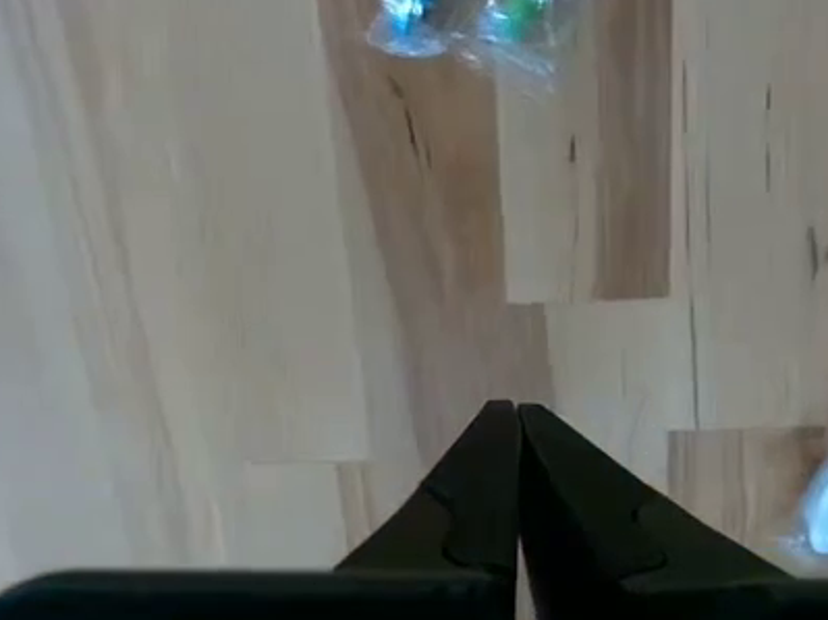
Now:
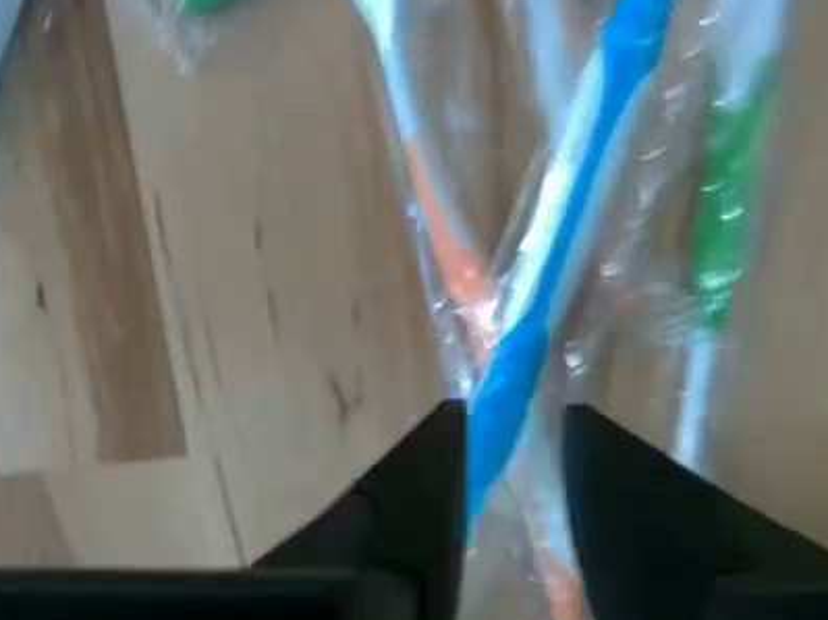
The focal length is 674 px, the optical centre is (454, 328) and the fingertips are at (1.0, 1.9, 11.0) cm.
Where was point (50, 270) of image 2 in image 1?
[584, 126]
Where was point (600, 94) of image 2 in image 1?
out of view
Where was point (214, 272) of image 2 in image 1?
[723, 132]
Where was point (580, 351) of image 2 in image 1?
out of view
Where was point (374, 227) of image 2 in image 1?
out of view
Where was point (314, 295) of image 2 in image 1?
[808, 156]
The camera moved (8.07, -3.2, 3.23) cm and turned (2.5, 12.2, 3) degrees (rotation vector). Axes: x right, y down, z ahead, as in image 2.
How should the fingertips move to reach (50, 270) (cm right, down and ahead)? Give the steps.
Match in image 1: (584, 126)
Lens distortion: small
Without the rotation = (584, 126) rotated by (-2.5, -12.2, -3) degrees = (429, 158)
Shift in x = 429 - 50 = 379 px
Pixels from centre = 429 - 454 = -25 px
Depth = (focal length × move right - pixels from centre × move ahead) / shift = (674 × 8.07 - (-25) × 3.23) / 379 = (5439.18 - (-80.75)) / 379 = 5519.93 / 379 = 14.6 cm
Right of the camera = (x - centre x) × depth / focal length = (50 - 454) × 14.6 / 674 = -8.8 cm
Down from the camera = (y - centre y) × depth / focal length = (270 - 328) × 14.6 / 674 = -1.3 cm
Offset = (right, down, depth) - fingertips = (-8.8, -1.3, 14.6) - (1.0, 1.9, 11.0) = (-9.8, -3.2, 3.6) cm
Between the fingers? no
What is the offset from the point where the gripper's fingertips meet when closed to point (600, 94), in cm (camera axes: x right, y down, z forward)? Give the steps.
Match in image 1: out of view, so can't triangulate
Depth ≈ 13.8 cm
Right of the camera = (x - centre x) × depth / focal length = (600 - 454) × 13.8 / 674 = 3.0 cm
Down from the camera = (y - centre y) × depth / focal length = (94 - 328) × 13.8 / 674 = -4.8 cm
Offset = (right, down, depth) - fingertips = (3.0, -4.8, 13.8) - (1.0, 1.9, 11.0) = (2.0, -6.7, 2.8) cm
Between the fingers? no
